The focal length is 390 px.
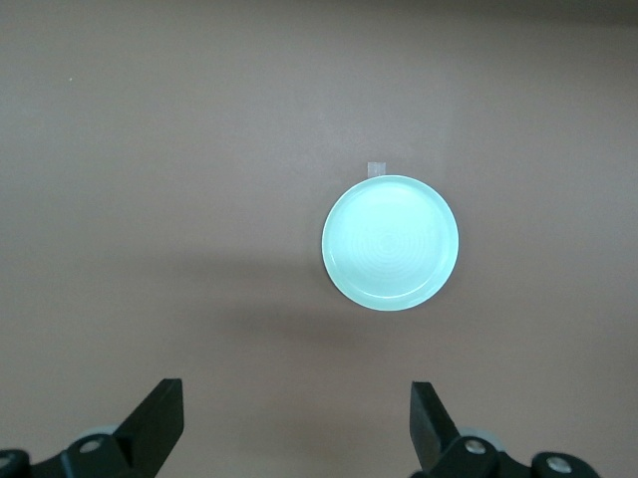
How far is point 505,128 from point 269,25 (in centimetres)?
34.2

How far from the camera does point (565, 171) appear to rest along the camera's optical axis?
1.724 feet

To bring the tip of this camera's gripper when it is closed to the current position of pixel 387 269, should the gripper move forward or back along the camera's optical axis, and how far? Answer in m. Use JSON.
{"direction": "forward", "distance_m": 0.374}

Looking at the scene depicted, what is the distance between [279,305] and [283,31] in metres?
0.367

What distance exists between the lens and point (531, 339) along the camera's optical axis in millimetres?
555

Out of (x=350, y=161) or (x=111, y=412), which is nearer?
(x=350, y=161)

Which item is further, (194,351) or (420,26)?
(194,351)

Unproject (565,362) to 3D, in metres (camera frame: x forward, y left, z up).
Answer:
(0.560, -0.356, -0.175)

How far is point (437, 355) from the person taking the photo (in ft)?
1.826

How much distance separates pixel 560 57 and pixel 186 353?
653mm

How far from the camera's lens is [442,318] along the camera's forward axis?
550mm

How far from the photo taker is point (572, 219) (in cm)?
53.4

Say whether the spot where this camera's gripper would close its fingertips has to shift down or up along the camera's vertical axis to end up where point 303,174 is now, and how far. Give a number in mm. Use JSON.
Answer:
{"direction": "up", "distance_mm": 155}

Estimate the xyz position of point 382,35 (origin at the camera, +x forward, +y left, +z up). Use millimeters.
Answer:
(502, -79, 272)

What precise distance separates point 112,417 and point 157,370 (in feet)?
0.333

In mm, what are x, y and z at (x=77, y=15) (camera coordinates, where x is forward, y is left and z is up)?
(496, 317, 295)

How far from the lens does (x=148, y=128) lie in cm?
51.4

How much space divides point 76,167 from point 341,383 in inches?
18.75

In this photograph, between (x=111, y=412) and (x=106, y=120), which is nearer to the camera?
(x=106, y=120)

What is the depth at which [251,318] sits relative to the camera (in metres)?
0.548

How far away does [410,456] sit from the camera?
575 mm

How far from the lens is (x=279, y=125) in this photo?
0.515 m

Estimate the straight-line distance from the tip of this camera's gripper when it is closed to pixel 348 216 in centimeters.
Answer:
38.0

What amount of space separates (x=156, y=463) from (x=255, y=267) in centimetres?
41.5

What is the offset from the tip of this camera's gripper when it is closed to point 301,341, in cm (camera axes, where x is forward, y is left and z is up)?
(38.8, 1.9, -7.8)
